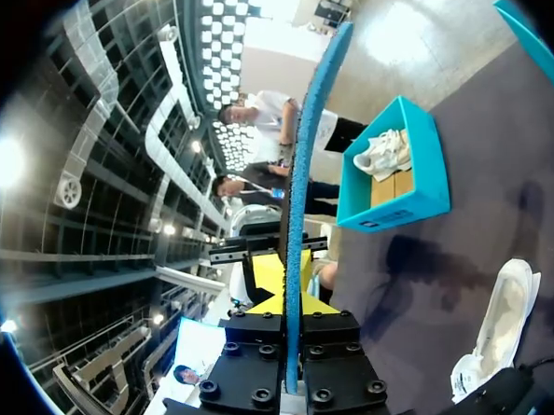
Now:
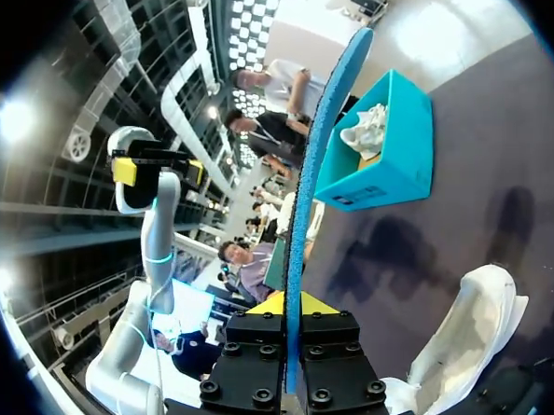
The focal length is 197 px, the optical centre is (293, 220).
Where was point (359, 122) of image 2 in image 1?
[369, 147]
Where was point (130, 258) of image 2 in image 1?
[134, 301]
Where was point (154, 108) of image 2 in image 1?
[139, 148]
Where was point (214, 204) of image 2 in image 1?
[210, 238]
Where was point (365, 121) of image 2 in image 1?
[376, 146]
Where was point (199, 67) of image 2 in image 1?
[177, 102]
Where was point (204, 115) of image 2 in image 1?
[188, 150]
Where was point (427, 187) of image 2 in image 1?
[447, 201]
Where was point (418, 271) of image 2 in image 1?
[453, 278]
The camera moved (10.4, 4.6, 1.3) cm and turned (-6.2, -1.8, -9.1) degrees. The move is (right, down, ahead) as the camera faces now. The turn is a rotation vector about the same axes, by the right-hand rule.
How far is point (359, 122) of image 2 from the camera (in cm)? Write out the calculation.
Match in image 1: (369, 147)
Lens distortion: too large to triangulate
Estimated depth ≈ 54.7 cm
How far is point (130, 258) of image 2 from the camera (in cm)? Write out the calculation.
Match in image 1: (134, 301)
Lens distortion: too large to triangulate
Estimated depth ≈ 406.5 cm
